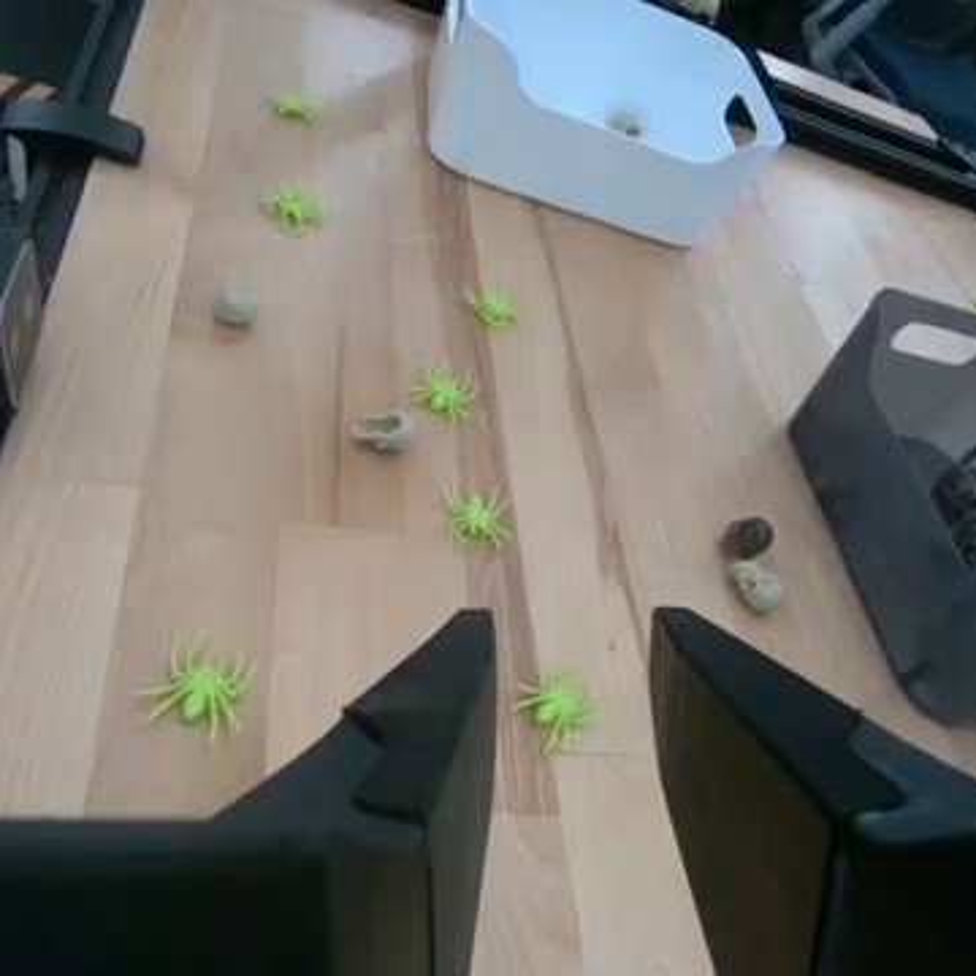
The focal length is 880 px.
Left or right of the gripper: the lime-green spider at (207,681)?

left

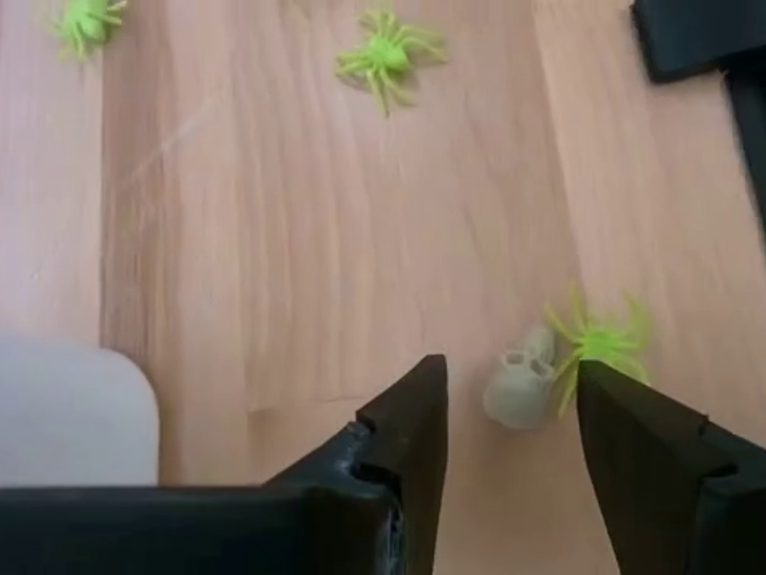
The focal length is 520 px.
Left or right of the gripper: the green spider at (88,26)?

left

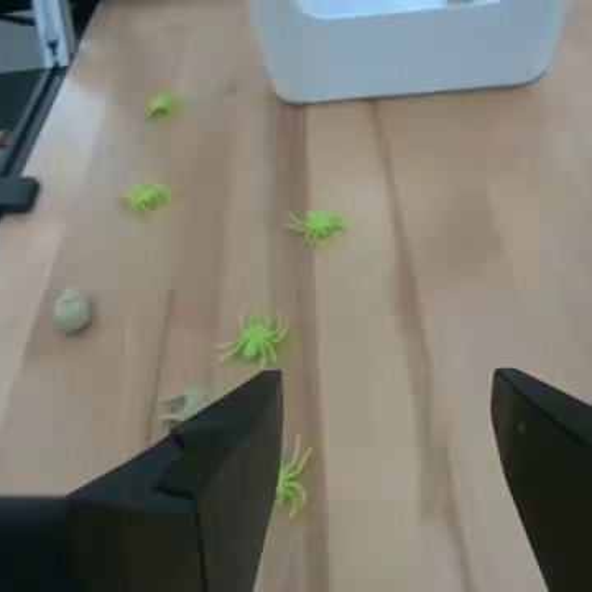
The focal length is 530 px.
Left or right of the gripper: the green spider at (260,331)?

left

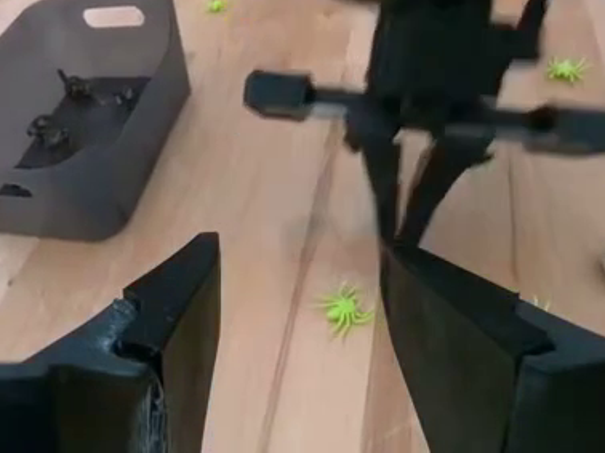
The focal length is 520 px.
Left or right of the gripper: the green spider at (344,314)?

right

